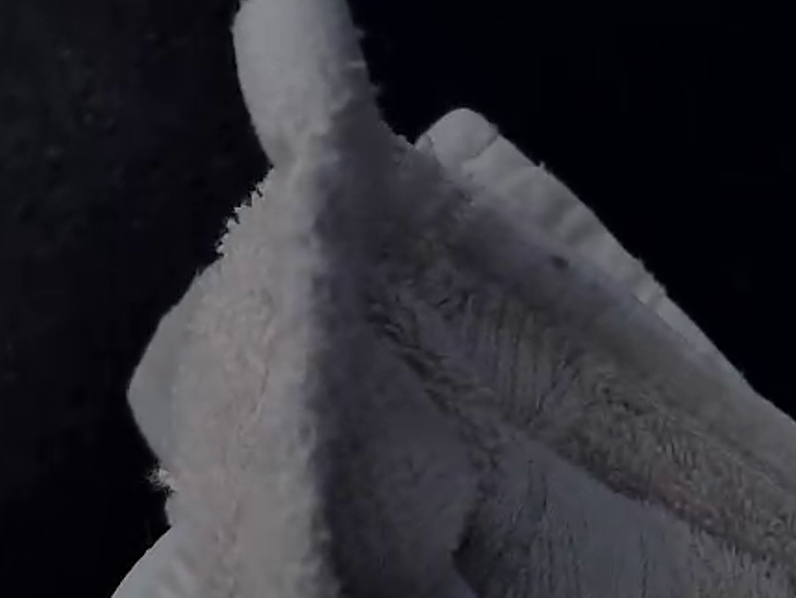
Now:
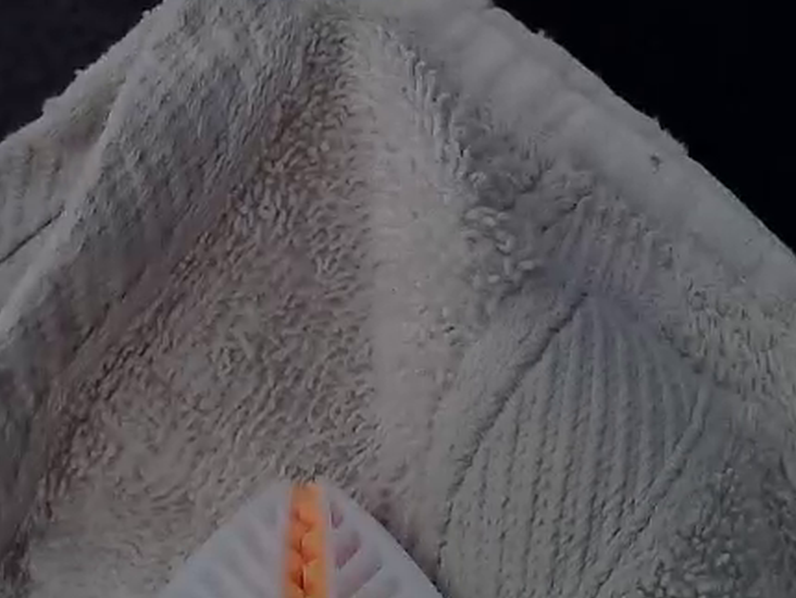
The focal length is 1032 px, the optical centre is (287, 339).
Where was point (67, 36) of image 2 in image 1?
[86, 114]
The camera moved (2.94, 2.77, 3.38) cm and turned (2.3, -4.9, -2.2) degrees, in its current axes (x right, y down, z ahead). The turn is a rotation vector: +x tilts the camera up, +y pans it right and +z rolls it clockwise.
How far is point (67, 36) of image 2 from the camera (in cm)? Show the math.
Match in image 1: (86, 114)
Lens distortion: too large to triangulate
Estimated depth ≈ 27.2 cm
